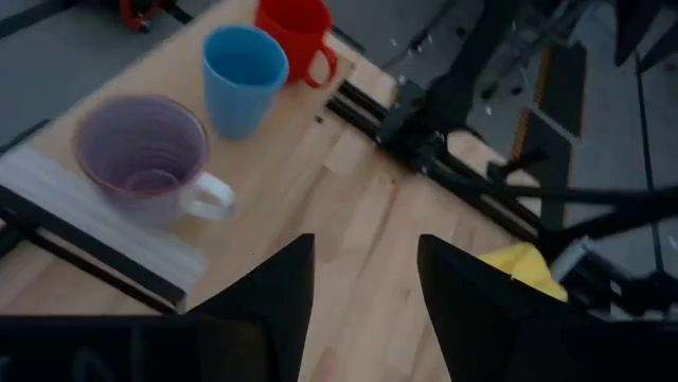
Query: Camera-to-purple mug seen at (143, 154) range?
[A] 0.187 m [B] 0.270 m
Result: [B]
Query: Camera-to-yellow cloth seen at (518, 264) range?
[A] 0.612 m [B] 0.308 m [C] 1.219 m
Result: [A]
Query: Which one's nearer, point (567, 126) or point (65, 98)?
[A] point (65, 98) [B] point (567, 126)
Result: [A]
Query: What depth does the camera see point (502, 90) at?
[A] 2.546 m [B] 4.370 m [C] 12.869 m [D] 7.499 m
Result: [A]
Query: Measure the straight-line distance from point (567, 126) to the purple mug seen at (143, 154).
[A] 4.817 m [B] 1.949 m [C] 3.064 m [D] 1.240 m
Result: [C]
